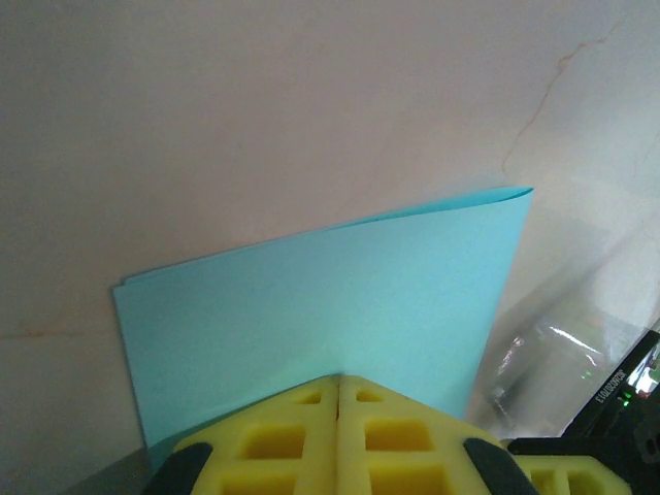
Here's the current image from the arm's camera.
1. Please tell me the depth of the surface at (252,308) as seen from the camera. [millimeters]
69 millimeters
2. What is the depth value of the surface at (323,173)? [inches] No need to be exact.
3 inches
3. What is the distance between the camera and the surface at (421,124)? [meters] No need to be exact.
0.08 meters
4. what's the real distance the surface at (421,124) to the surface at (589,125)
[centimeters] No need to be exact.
8 centimeters
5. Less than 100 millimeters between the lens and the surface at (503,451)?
yes
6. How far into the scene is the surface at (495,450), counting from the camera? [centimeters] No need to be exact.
6 centimeters
